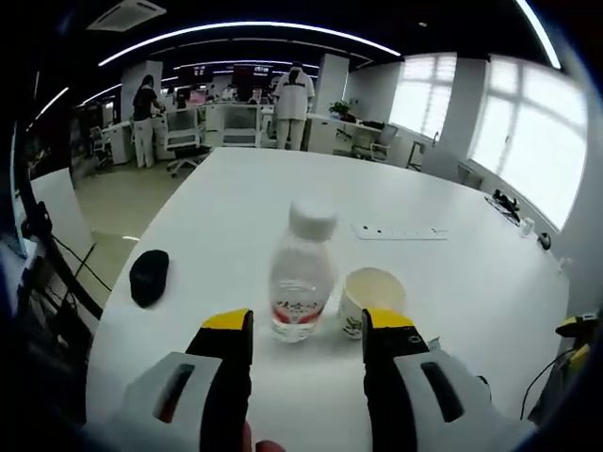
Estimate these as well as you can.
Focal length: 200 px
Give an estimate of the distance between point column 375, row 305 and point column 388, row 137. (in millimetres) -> roughly 3046 millimetres
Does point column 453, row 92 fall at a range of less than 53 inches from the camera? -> Nope.
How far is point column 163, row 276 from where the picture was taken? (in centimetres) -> Somewhere near 23.2 centimetres.
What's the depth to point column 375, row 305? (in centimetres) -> Its depth is about 18.3 centimetres.
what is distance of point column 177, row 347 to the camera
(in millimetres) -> Point column 177, row 347 sits about 166 millimetres away.
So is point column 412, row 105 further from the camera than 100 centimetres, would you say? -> Yep.
